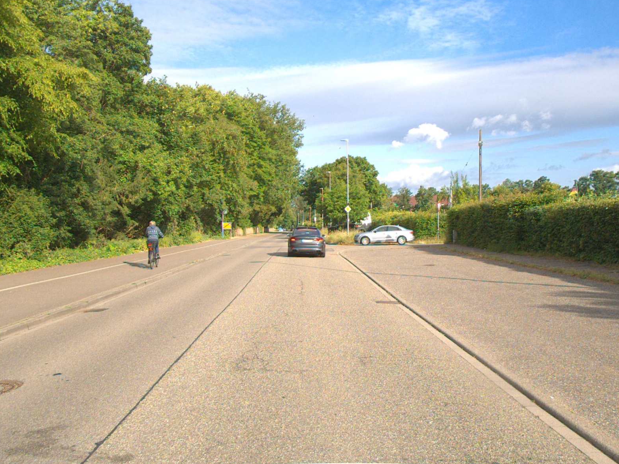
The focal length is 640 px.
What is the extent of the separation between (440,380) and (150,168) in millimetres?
31256

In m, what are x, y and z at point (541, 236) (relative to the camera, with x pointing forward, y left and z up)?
(24.30, -8.90, -0.17)

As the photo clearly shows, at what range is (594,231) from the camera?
19623mm

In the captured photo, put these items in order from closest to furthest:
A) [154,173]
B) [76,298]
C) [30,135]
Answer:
1. [76,298]
2. [30,135]
3. [154,173]

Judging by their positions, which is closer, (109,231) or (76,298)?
(76,298)

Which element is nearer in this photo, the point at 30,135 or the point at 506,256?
the point at 30,135

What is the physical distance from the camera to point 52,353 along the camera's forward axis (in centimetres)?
862

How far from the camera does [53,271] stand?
22.3 metres

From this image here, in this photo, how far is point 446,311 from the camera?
472 inches

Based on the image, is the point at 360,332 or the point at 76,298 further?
the point at 76,298

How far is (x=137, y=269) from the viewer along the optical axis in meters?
23.8

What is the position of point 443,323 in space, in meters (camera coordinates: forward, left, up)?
(10.57, -2.22, -1.45)

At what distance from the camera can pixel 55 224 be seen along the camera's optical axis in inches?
967

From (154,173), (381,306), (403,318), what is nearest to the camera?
(403,318)

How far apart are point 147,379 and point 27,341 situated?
4041mm

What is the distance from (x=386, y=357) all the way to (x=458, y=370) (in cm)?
97

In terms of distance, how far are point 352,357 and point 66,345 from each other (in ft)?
14.0

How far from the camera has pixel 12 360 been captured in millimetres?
8346

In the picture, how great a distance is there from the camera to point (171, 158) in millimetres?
40257

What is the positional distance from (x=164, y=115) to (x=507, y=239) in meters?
24.9

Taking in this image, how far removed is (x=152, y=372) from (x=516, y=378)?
3.88 meters

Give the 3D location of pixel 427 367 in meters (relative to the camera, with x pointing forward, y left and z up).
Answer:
(7.32, -1.35, -1.49)

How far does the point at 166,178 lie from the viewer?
1622 inches
